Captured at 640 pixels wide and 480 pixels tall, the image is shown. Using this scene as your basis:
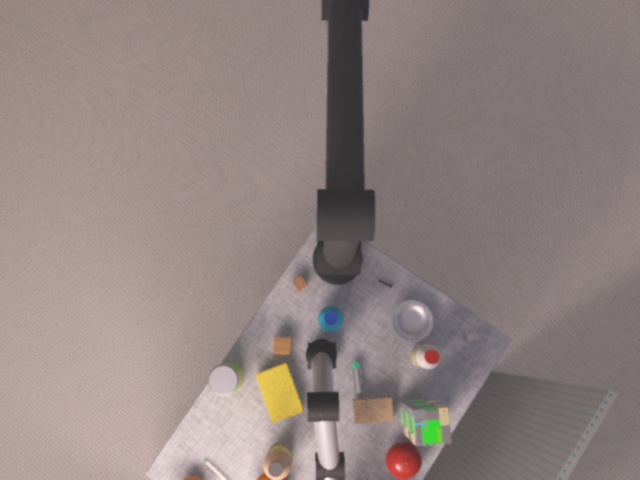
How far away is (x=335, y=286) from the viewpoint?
160.8 centimetres

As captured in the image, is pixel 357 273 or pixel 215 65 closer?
pixel 357 273

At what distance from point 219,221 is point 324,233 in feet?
4.832

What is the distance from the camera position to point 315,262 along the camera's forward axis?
1581 mm

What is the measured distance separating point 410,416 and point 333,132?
0.592 m

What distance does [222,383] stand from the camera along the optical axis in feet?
4.774

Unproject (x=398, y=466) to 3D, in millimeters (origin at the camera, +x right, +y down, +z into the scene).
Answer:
(166, 480, 1482)

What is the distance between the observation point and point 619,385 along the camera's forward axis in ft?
8.116

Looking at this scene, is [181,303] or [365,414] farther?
[181,303]

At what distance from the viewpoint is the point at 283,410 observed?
152.8 cm

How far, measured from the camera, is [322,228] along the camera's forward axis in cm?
112.5

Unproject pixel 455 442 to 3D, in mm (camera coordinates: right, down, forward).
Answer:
(452, 676, 2333)

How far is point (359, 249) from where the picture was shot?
1469mm

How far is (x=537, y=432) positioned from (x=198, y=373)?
1231mm

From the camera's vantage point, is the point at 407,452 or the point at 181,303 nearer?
the point at 407,452

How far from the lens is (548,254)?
254.2 cm

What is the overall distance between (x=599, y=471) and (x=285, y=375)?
146.6 cm
